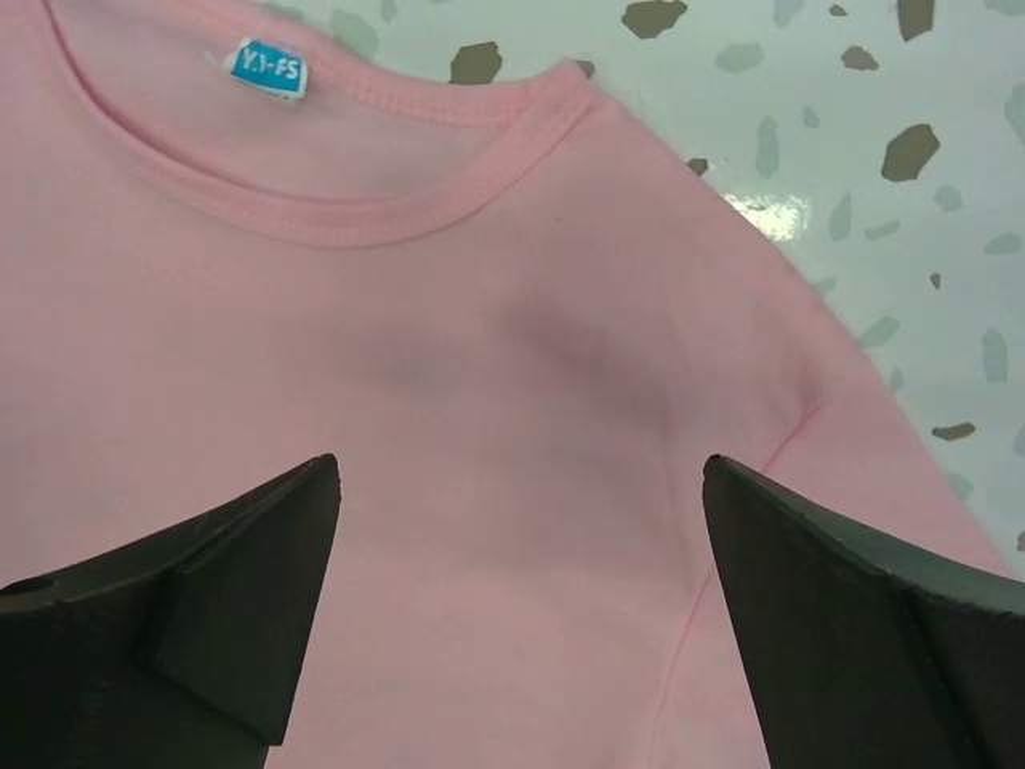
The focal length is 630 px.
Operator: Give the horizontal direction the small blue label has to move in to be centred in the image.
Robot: right
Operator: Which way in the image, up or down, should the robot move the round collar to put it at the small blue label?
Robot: up
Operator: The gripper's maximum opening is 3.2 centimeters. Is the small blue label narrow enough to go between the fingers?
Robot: Yep
